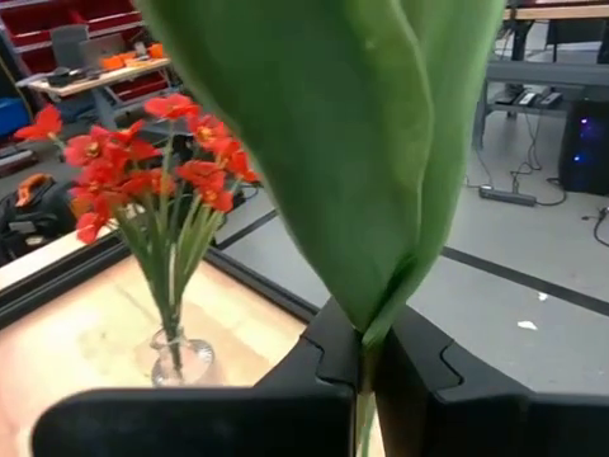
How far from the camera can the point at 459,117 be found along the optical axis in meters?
0.070

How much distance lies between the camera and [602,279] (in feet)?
5.058

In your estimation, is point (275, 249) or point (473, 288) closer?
point (473, 288)

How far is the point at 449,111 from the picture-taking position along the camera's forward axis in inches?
2.72

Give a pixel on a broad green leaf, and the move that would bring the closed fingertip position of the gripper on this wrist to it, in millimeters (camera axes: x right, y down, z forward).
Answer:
(350,151), offset (-9, -32, -42)

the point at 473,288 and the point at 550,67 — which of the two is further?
the point at 550,67

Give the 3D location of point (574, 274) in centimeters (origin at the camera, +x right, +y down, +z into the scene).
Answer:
(109.1, 18.7, 158.9)

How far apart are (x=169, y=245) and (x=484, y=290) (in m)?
1.558

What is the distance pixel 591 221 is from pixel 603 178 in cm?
28.4

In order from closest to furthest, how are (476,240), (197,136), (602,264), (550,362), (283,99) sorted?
1. (283,99)
2. (197,136)
3. (550,362)
4. (602,264)
5. (476,240)

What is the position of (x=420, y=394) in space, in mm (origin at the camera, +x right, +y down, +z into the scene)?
(18, 25, 61)

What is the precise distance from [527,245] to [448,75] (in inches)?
77.78

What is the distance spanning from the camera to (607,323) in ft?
4.524

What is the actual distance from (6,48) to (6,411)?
4.137 meters

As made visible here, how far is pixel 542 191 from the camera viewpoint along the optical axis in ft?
6.906

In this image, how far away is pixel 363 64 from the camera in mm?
61

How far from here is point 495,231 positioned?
190.9 cm

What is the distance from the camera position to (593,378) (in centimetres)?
122.7
